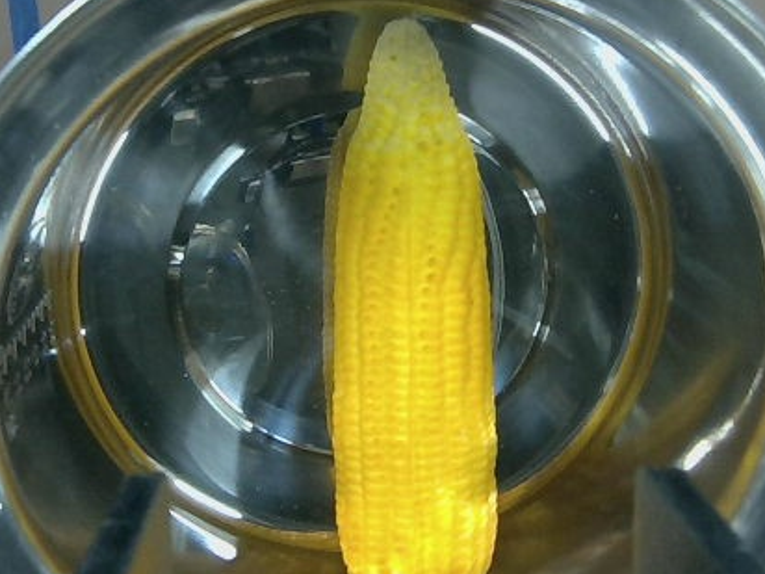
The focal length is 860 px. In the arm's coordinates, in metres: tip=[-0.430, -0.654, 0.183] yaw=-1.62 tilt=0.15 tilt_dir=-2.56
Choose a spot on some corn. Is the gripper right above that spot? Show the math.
Corn: pixel (409, 359)
Going straight down, the gripper lands at: (344, 319)
Gap right in the picture: about 0.017 m
Gap up in the picture: about -0.008 m
Picture right, in the arm's axes = (cos(yaw), sin(yaw)) = (cos(-1.62), sin(-1.62)) = (-0.049, -0.999)
Picture up, in the arm's axes = (-sin(yaw), cos(yaw)) = (0.999, -0.049)
Move = gap right * picture right + gap up * picture up = 0.017 * (-0.049, -0.999) + (-0.008) * (0.999, -0.049) = (-0.009, -0.017) m
Target = tip + move = (-0.430, -0.654) + (-0.009, -0.017) = (-0.439, -0.671) m
Distance to move = sqrt((-0.009)^2 + (-0.017)^2) = 0.019 m
Lined up (within 0.02 m)? 0.019 < 0.02, so yes
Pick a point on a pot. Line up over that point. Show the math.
Pot: pixel (108, 303)
Going straight down, the gripper lands at: (344, 319)
Gap right in the picture: about -0.074 m
Gap up in the picture: about -0.007 m
Picture right, in the arm's axes = (cos(yaw), sin(yaw)) = (cos(-1.62), sin(-1.62)) = (-0.049, -0.999)
Picture up, in the arm's axes = (-sin(yaw), cos(yaw)) = (0.999, -0.049)
Move = gap right * picture right + gap up * picture up = -0.074 * (-0.049, -0.999) + (-0.007) * (0.999, -0.049) = (-0.003, 0.074) m
Target = tip + move = (-0.430, -0.654) + (-0.003, 0.074) = (-0.433, -0.580) m
Distance to move = sqrt((-0.003)^2 + 0.074^2) = 0.074 m
Lined up before moving (within 0.02 m)? 0.074 >= 0.02, so no
